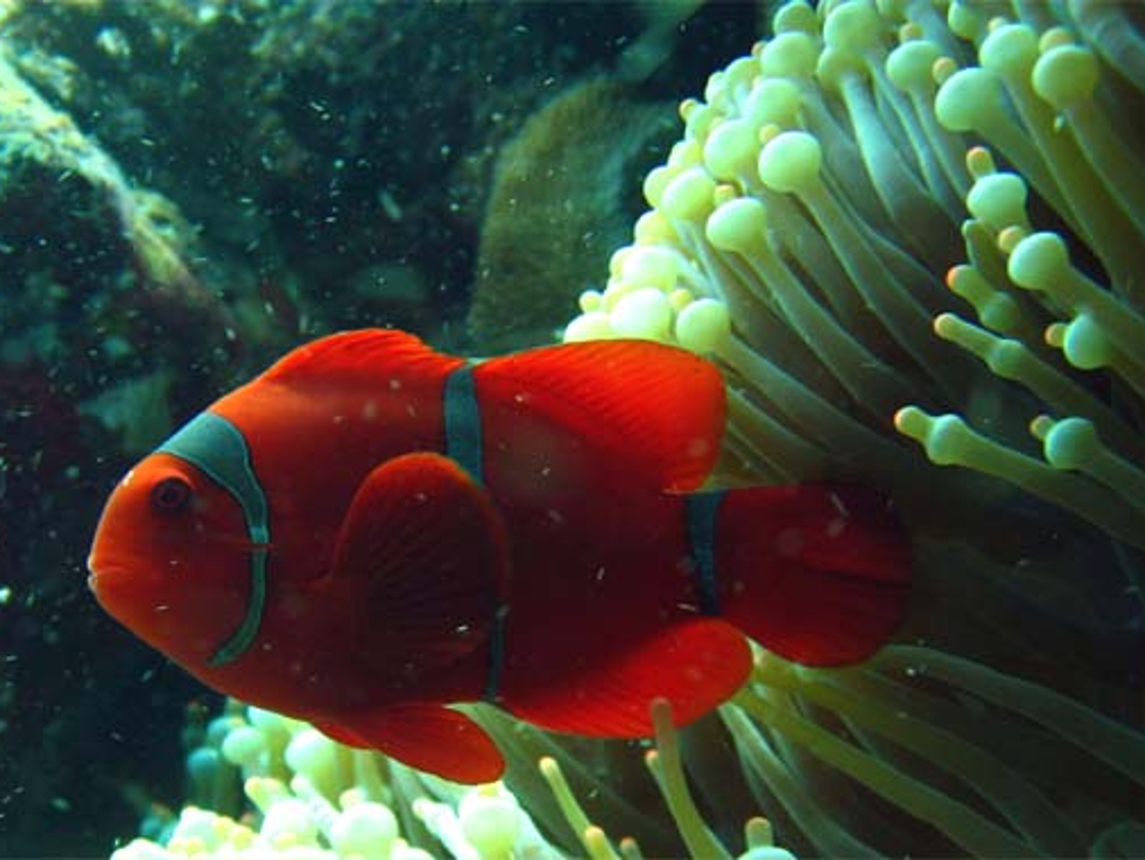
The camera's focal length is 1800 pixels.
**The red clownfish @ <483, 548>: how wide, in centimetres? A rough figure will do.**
About 6 cm

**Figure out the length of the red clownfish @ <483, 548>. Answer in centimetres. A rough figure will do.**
About 12 cm

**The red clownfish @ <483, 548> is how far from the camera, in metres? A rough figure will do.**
About 0.26 m

